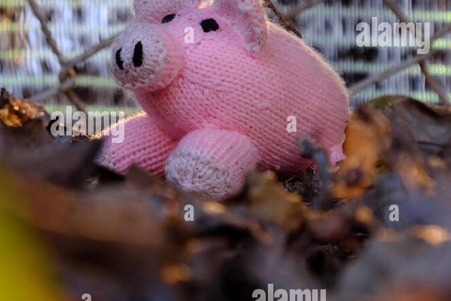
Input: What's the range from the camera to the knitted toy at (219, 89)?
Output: The knitted toy at (219, 89) sits 60.9 centimetres from the camera.
